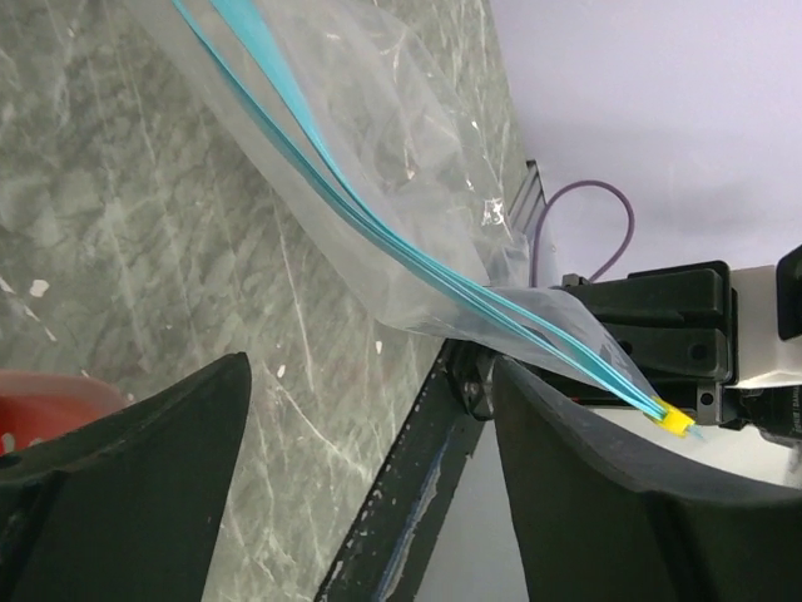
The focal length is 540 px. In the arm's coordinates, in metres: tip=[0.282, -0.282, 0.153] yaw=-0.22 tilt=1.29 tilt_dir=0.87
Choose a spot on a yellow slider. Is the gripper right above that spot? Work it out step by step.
Yellow slider: pixel (678, 420)
Spot straight below the gripper: (89, 365)
Offset right in the image: about 0.094 m
Offset up in the image: about -0.017 m
Image right, in the arm's axes = (cos(yaw), sin(yaw)) = (cos(-0.22), sin(-0.22)) = (0.976, -0.218)
Image up, in the arm's axes = (-sin(yaw), cos(yaw)) = (0.218, 0.976)
Move = offset right * image right + offset up * image up = 0.094 * (0.976, -0.218) + (-0.017) * (0.218, 0.976) = (0.088, -0.037) m
New position = tip + move = (0.282, -0.282) + (0.088, -0.037) = (0.370, -0.319) m
Length of the move = sqrt(0.088^2 + (-0.037)^2) = 0.095 m
Lined up (within 0.02 m)? 0.095 >= 0.02, so no
